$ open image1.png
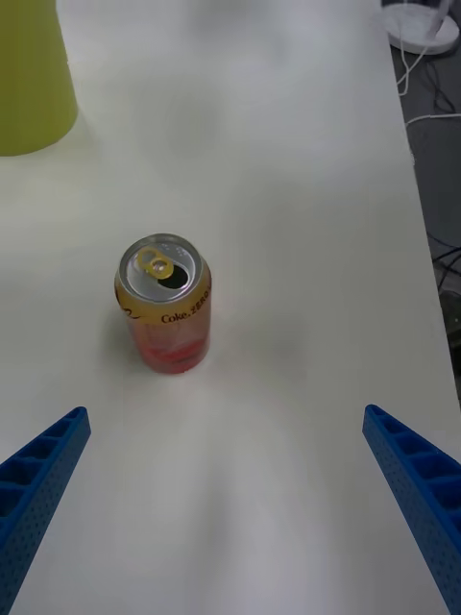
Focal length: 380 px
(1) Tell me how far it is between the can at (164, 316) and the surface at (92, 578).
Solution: 7.5 inches
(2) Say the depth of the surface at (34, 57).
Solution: 15.4 inches
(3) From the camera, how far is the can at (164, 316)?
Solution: 9.5 inches
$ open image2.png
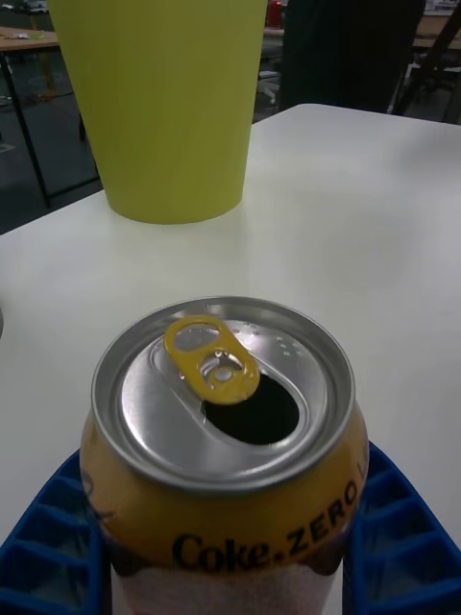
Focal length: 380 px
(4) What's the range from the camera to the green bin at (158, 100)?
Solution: 12.2 inches
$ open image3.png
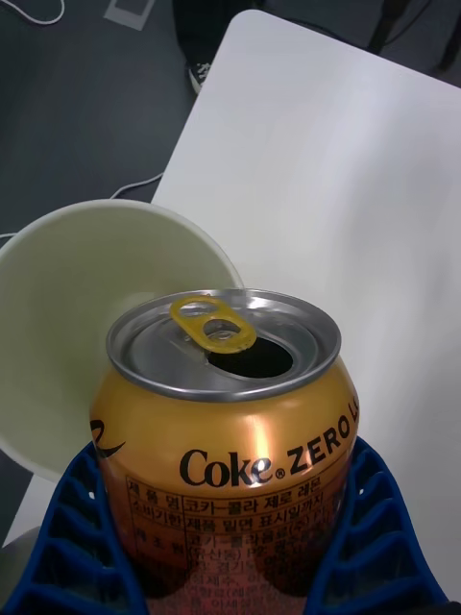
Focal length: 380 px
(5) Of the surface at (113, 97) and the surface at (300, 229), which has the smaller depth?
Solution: the surface at (300, 229)
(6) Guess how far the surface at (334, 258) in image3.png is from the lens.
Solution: 21.6 inches
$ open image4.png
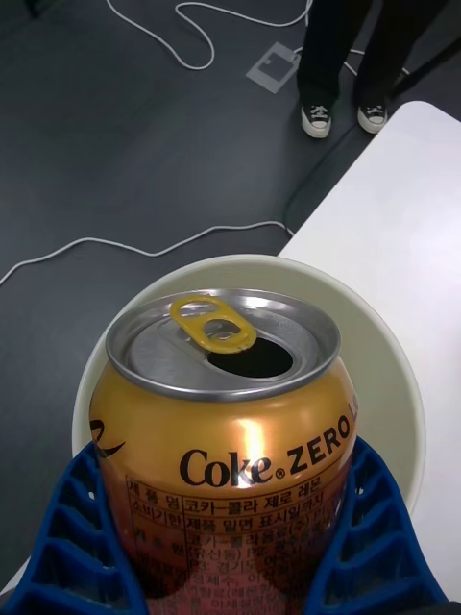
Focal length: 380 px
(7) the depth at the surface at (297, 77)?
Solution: 60.3 inches
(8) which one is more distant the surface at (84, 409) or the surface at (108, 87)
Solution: the surface at (108, 87)
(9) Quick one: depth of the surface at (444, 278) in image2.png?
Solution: 12.9 inches
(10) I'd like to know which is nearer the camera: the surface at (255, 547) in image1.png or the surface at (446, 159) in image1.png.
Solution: the surface at (255, 547) in image1.png
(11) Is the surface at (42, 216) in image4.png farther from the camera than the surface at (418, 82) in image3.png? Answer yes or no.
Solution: yes
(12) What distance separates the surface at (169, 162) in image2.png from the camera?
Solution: 13.8 inches
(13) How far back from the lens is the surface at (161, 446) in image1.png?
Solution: 12.0 inches
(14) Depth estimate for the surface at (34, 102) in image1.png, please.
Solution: 16.7 inches
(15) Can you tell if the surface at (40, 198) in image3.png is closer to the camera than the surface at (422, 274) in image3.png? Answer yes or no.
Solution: no
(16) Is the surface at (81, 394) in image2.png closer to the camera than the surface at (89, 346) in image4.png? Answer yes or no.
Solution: yes
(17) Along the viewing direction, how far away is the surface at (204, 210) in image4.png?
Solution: 55.1 inches
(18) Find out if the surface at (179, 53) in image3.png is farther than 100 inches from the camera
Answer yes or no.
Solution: no
